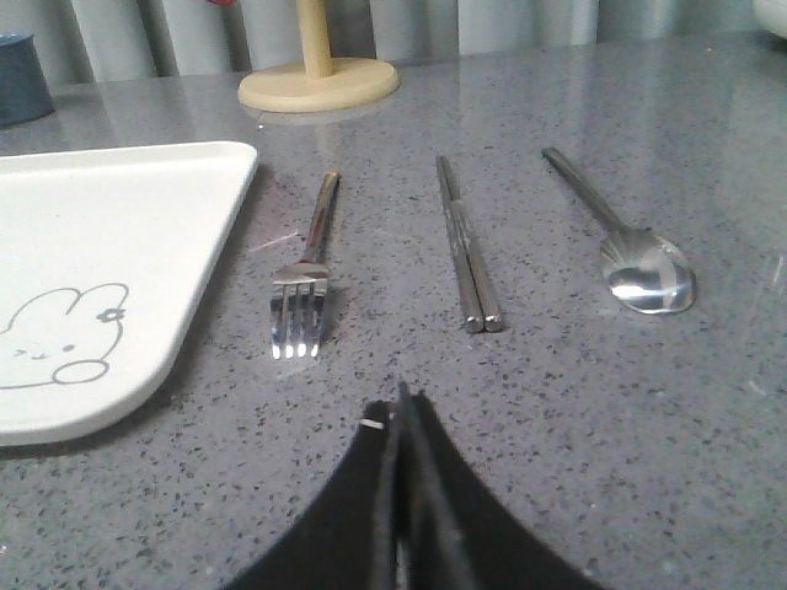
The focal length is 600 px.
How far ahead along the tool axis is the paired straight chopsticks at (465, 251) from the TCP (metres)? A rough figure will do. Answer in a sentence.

The forward offset of the paired straight chopsticks at (465, 251) from the gripper's fingertips along the gripper's pointing direction is 0.18 metres.

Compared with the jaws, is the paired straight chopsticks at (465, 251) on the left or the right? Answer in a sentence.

To center on the paired straight chopsticks at (465, 251), the arm must translate right.

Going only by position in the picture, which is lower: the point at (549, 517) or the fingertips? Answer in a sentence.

The point at (549, 517) is lower in the picture.

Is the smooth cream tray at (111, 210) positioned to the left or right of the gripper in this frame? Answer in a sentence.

Aligning the TCP with the smooth cream tray at (111, 210) requires a shift to the left.

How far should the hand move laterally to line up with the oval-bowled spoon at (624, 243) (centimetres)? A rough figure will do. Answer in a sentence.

The arm's lateral step to align the jaws with the oval-bowled spoon at (624, 243) is 10 centimetres right.

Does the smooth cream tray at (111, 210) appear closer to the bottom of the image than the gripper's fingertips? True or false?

False.

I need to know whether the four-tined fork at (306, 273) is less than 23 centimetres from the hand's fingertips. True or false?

true

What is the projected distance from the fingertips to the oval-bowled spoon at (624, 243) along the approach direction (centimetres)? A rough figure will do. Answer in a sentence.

Along the gripper's pointing direction, the oval-bowled spoon at (624, 243) lies ahead of the fingertips by 16 centimetres.

